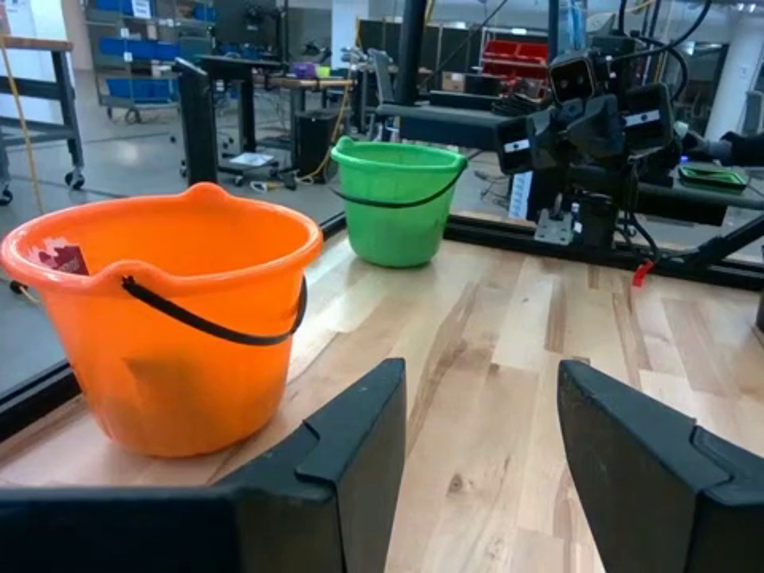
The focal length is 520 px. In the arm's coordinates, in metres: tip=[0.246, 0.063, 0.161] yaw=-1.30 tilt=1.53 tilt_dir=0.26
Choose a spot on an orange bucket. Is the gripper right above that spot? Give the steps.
Orange bucket: at (198, 255)
Spot straight below the gripper: below the picture
Gap right in the picture ~ -0.182 m
Gap up in the picture ~ 0.271 m
Picture right, in the arm's axes = (cos(yaw), sin(yaw)) = (cos(-1.30), sin(-1.30)) = (0.267, -0.964)
Picture up, in the arm's axes = (-sin(yaw), cos(yaw)) = (0.964, 0.267)
Move = gap right * picture right + gap up * picture up = -0.182 * (0.267, -0.964) + 0.271 * (0.964, 0.267) = (0.213, 0.248) m
New position = tip + move = (0.246, 0.063) + (0.213, 0.248) = (0.459, 0.311) m
Length of the move = sqrt(0.213**2 + 0.248**2) = 0.327 m
Lined up (within 0.02 m)? 0.327 >= 0.02, so no
